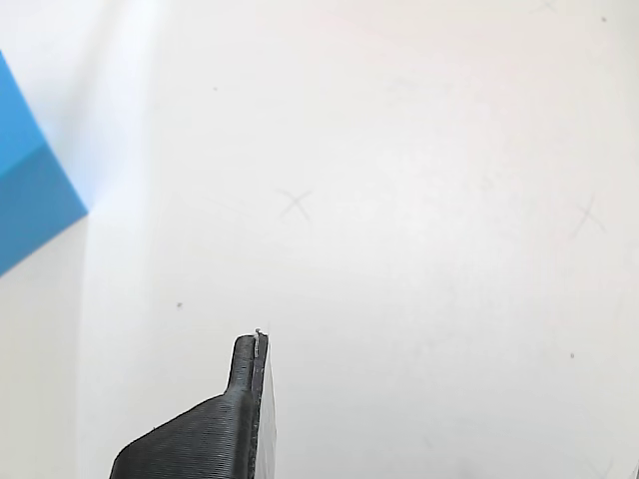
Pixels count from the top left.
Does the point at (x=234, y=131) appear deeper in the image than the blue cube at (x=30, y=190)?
Yes
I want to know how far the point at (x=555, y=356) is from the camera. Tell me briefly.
The point at (x=555, y=356) sits about 0.219m away.
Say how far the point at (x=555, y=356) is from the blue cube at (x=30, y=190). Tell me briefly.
Estimated: 0.179m.
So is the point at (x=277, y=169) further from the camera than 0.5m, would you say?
No
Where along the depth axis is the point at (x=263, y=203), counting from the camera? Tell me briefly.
Approximately 0.234m.
